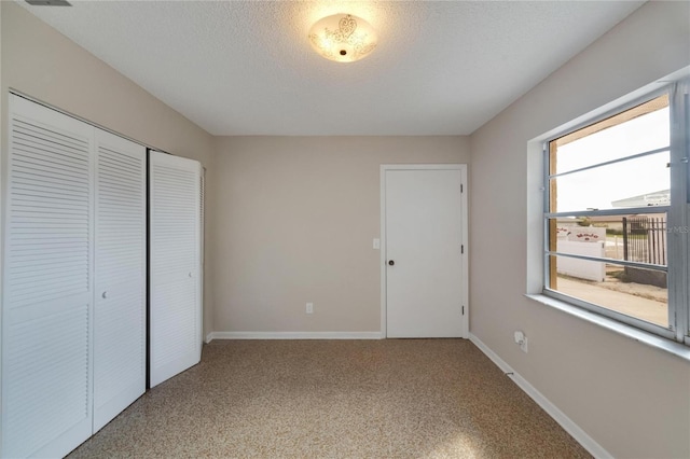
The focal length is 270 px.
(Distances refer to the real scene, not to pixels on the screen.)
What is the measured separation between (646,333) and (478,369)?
1436 mm

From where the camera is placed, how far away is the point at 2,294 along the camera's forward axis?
132 centimetres

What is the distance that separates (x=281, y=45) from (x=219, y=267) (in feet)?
8.41

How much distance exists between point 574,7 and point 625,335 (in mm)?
1677

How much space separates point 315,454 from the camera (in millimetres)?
1637

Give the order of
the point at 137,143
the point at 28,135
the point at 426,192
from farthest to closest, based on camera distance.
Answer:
the point at 426,192
the point at 137,143
the point at 28,135

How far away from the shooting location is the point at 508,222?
99.0 inches

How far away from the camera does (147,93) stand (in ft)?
7.29

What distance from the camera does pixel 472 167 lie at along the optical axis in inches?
128

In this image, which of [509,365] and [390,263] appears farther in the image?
[390,263]

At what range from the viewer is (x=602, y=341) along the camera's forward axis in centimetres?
158

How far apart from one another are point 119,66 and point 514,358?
149 inches

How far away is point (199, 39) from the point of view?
1583 millimetres

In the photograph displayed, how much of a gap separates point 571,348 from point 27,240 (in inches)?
127

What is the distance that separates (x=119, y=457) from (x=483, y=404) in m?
2.43

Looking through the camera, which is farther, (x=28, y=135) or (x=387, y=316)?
(x=387, y=316)

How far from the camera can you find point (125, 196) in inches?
79.4

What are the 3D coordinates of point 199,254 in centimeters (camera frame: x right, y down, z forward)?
(-145, 25, 275)

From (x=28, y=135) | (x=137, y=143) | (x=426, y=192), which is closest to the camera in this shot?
(x=28, y=135)

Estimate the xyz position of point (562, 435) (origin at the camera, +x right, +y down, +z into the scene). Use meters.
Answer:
(1.39, 1.32, 1.76)

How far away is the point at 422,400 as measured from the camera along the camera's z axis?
214 cm

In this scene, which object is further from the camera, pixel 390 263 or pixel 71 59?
pixel 390 263

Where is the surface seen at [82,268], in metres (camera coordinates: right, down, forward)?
(-1.63, 0.24, 1.70)
